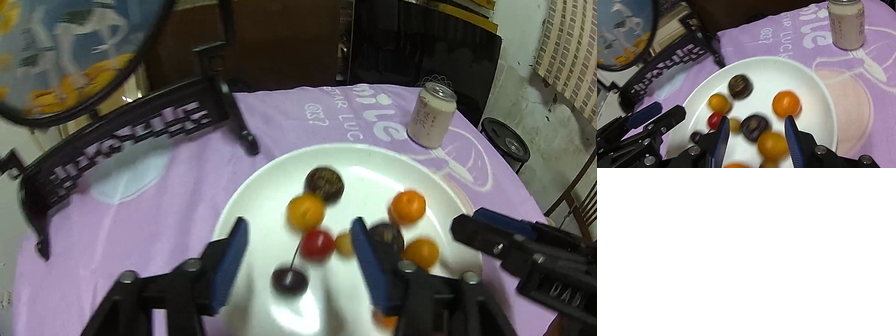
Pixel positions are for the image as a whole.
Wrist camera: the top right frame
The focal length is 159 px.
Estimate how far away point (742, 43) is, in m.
0.387
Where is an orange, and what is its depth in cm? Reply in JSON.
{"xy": [786, 104], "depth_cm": 18.8}
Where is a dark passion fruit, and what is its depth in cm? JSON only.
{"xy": [740, 86], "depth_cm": 24.9}
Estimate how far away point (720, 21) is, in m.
1.062
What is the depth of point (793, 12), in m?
0.385
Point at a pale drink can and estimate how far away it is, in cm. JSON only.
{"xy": [846, 19], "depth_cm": 20.1}
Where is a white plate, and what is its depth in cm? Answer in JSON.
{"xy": [814, 81], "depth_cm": 19.3}
